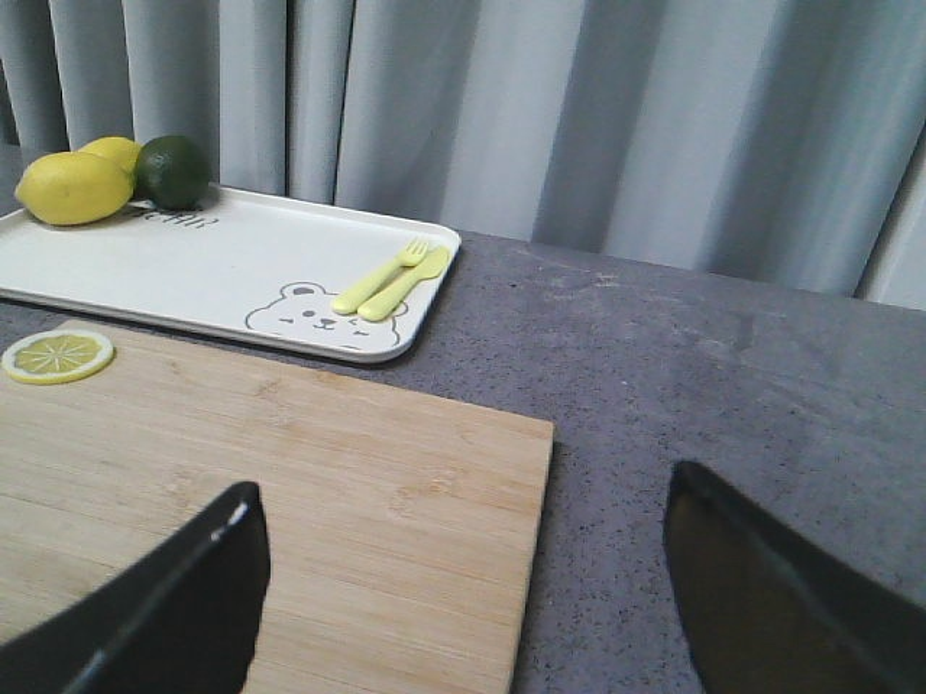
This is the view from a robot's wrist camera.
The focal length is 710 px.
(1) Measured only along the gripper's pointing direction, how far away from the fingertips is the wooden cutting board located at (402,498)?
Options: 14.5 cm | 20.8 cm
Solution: 20.8 cm
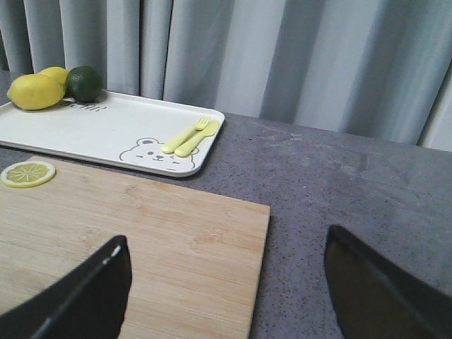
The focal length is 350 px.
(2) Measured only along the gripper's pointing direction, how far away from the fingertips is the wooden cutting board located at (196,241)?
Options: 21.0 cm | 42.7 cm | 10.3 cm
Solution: 21.0 cm
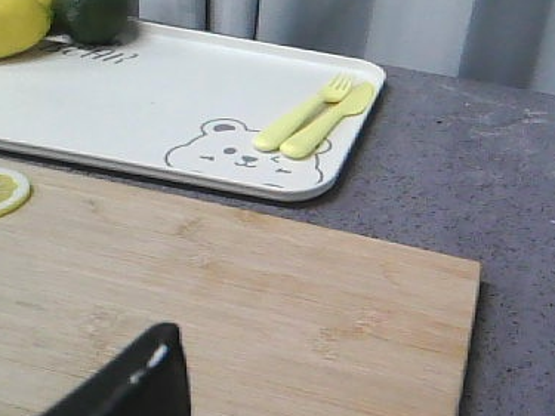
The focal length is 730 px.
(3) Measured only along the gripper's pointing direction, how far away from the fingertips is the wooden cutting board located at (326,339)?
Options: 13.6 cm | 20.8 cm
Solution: 20.8 cm
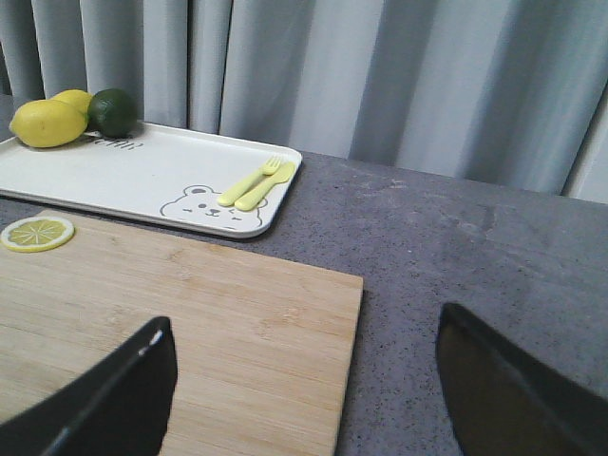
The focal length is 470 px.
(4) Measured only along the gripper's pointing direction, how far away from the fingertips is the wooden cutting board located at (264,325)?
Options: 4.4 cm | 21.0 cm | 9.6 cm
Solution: 21.0 cm
